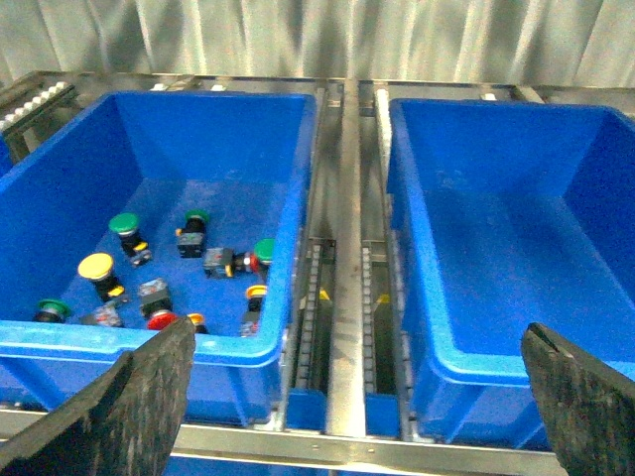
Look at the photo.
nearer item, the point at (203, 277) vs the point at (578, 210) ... point at (203, 277)
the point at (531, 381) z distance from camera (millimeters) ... 97
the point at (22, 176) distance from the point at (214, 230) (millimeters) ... 264
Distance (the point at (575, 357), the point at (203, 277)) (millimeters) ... 526
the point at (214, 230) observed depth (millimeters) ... 649
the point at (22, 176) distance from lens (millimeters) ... 478
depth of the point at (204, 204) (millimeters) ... 705
